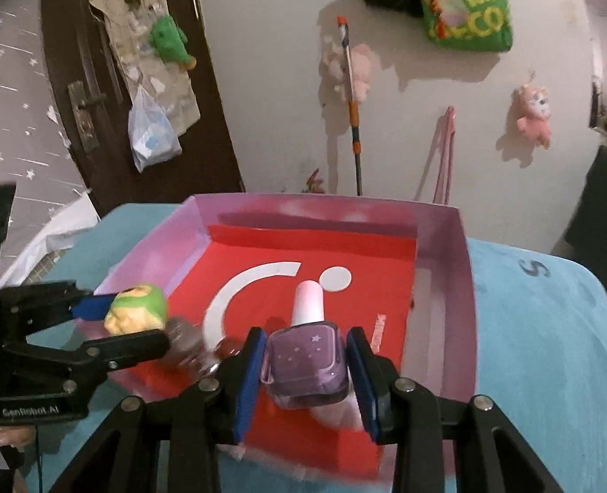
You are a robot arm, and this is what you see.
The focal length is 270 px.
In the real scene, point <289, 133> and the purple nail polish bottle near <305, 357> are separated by 125.3 cm, point to point.
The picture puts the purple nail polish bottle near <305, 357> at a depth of 10.2 cm.
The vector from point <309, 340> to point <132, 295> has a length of 10.9 cm.
